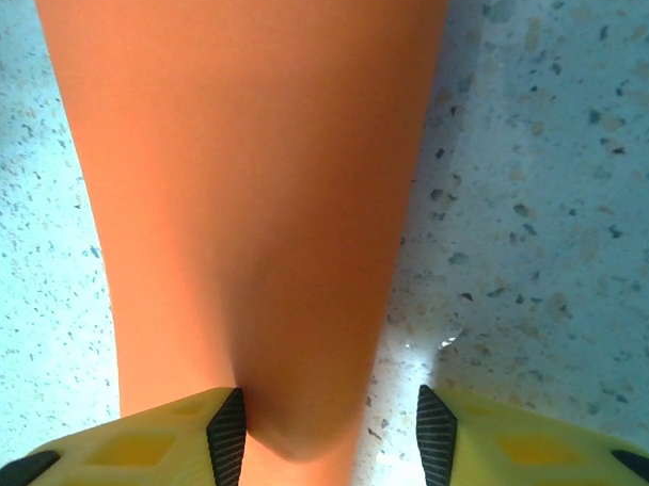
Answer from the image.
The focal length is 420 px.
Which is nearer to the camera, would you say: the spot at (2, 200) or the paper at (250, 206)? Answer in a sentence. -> In the depth comparison of the spot at (2, 200) and the paper at (250, 206), the closer one is the paper at (250, 206).
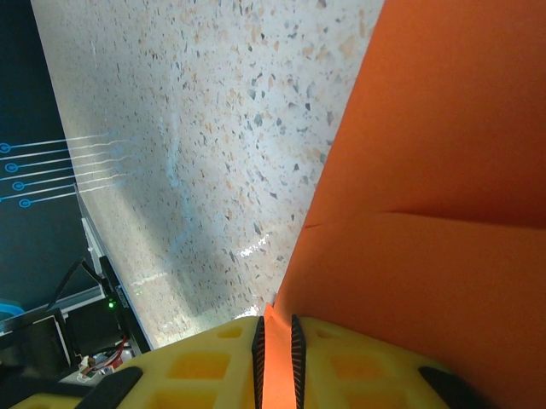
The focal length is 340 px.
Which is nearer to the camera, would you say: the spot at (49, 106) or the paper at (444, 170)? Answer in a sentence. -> In the depth comparison of the spot at (49, 106) and the paper at (444, 170), the closer one is the paper at (444, 170).
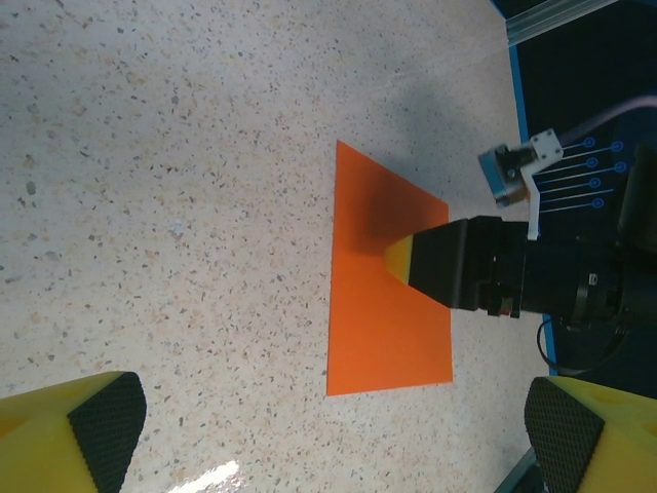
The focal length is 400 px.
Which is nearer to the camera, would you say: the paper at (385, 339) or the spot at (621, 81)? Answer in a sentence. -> In the depth comparison of the paper at (385, 339) and the spot at (621, 81), the closer one is the paper at (385, 339).
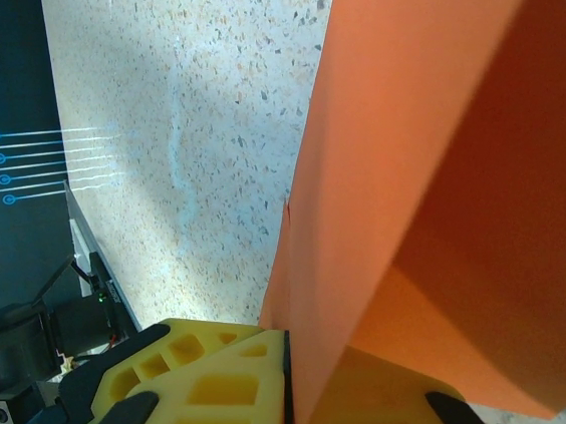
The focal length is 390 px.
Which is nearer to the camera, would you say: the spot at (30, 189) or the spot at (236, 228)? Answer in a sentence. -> In the depth comparison of the spot at (30, 189) and the spot at (236, 228), the closer one is the spot at (236, 228).
